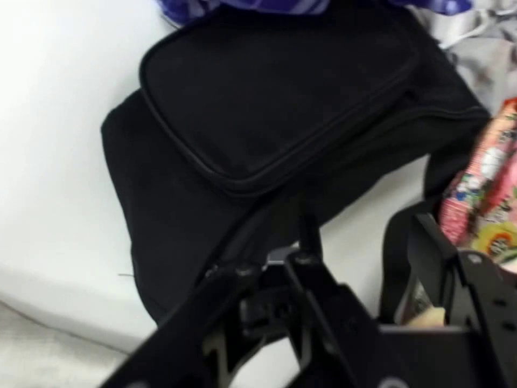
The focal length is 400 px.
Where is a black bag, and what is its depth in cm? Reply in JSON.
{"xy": [287, 105], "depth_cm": 23.4}
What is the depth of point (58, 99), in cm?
23.6
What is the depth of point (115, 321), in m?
0.28
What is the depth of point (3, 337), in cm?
23.7
